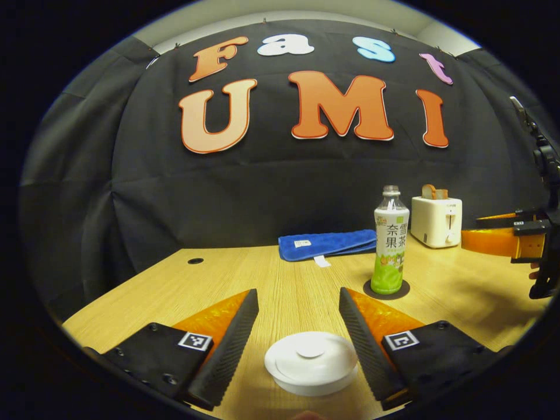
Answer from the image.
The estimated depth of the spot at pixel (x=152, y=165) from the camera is 57.3 centimetres.
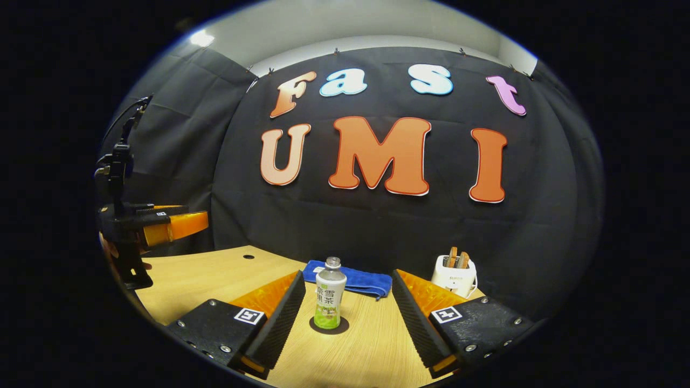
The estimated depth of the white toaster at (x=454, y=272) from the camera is 34.4 centimetres.
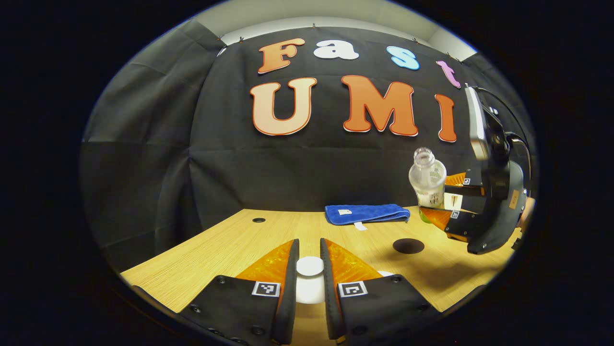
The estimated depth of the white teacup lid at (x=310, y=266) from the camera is 9.7 centimetres.
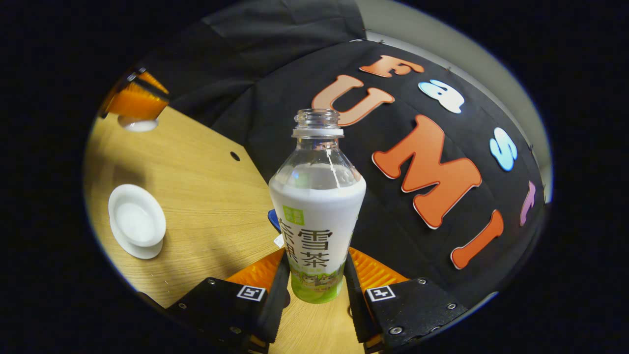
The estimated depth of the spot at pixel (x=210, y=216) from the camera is 28.7 centimetres.
